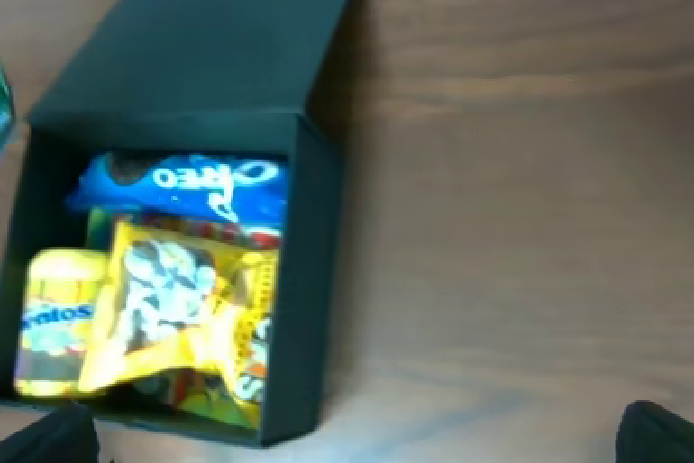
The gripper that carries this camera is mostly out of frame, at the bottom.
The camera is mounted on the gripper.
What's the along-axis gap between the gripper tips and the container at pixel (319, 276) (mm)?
248 mm
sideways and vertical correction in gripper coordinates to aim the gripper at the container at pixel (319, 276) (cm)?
left: 1.9 cm, then down: 10.3 cm
